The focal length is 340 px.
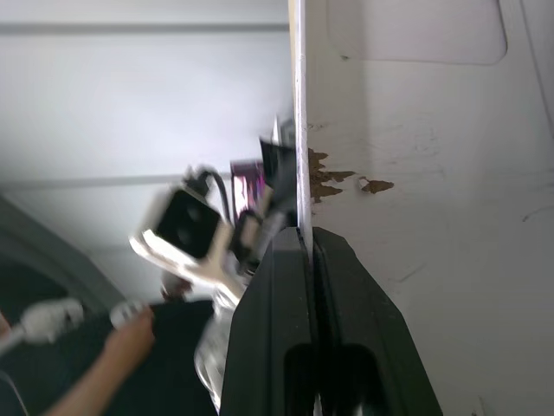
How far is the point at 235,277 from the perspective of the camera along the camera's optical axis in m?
0.23

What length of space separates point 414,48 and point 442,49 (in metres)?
0.01

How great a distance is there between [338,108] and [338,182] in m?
0.03

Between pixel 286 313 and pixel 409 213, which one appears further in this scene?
pixel 409 213

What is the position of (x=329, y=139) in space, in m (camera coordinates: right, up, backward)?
(0.021, 0.025, -0.128)

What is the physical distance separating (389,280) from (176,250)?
0.454 feet

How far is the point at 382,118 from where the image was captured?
0.14 m

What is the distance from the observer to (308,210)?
0.299 feet

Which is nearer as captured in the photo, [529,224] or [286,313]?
[286,313]

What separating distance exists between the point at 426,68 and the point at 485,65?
0.101 feet

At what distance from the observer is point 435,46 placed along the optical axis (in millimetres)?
153

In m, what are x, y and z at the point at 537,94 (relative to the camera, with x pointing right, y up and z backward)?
(0.120, 0.051, -0.154)

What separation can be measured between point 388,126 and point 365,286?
0.09 meters

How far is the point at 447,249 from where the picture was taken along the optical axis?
12.1 cm

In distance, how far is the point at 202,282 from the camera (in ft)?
0.75

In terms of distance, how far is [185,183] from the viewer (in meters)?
0.23

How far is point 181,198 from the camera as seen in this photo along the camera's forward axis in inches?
8.64

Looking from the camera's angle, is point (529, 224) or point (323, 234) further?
point (529, 224)

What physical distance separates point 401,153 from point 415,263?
42 millimetres

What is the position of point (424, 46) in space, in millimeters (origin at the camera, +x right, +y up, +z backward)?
(68, 72, -151)

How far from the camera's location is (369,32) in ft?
0.48
